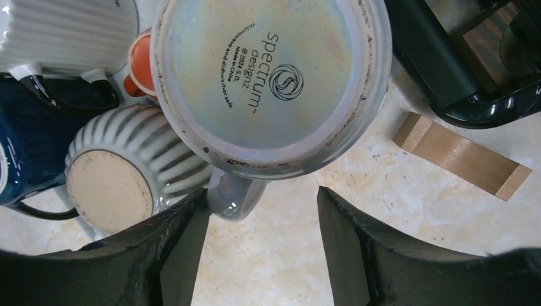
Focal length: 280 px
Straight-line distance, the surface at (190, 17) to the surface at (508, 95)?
Approx. 16.7 cm

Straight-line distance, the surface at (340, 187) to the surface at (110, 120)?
Approx. 17.1 cm

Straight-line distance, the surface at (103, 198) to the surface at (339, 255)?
Approx. 14.5 cm

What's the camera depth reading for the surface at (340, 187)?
Approx. 22.2 cm

